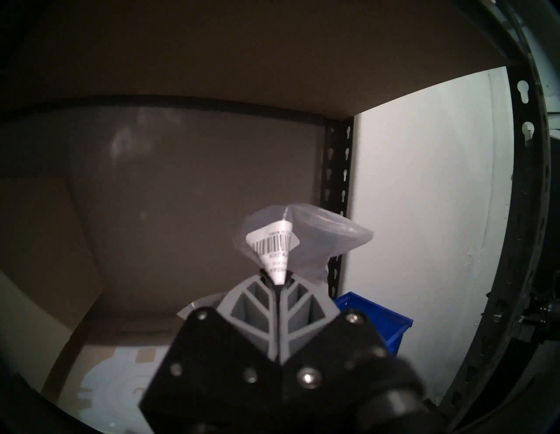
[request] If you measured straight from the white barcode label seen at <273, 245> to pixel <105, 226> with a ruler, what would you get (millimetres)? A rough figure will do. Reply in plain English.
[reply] Close to 327 mm.
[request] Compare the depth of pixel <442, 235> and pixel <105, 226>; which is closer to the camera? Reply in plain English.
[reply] That would be pixel <105, 226>.
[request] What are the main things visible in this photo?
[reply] Gripper, clear plastic bag with a label, blue bin, metal shelving, cardboard
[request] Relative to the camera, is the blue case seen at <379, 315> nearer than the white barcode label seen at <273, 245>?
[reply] nope
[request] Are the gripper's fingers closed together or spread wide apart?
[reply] The gripper's fingers are closed together.
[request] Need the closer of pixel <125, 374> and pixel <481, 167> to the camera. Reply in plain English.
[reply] Pixel <125, 374> sits closer.
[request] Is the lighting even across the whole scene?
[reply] No, the right side is brightly lit while the shelf's interior is dim.
